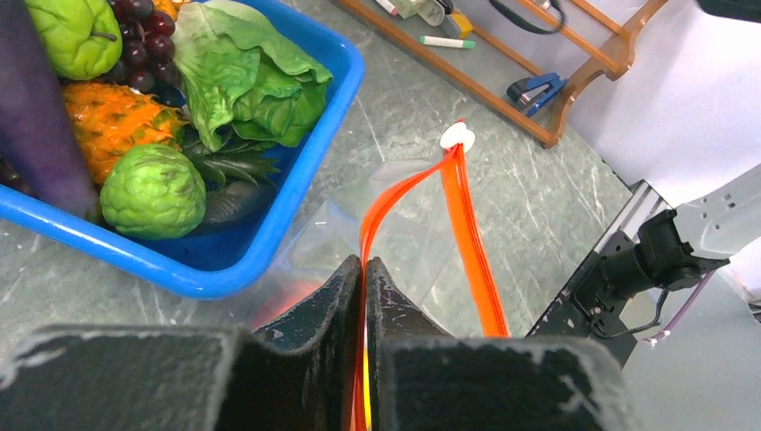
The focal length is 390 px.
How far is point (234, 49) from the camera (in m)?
0.318
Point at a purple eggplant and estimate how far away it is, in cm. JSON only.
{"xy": [38, 141], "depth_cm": 24.3}
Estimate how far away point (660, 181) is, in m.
0.739
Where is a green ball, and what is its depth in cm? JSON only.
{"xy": [154, 189], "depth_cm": 26.7}
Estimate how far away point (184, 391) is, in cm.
3.2
